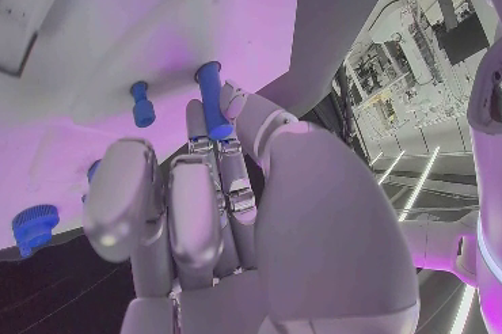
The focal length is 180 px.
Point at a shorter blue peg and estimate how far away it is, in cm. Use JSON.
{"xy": [141, 103], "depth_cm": 8.9}
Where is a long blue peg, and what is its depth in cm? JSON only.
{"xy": [213, 101], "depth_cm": 12.1}
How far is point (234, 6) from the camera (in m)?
0.095
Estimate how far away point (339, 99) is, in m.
0.735
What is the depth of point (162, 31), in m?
0.076
